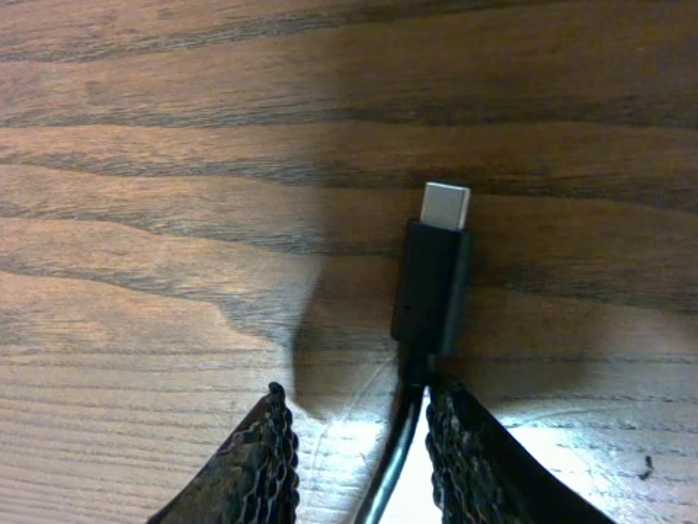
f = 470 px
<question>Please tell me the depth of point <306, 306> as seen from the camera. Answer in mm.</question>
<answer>about 98 mm</answer>
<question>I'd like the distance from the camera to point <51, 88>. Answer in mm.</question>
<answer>about 98 mm</answer>
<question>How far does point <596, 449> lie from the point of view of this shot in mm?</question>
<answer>about 91 mm</answer>
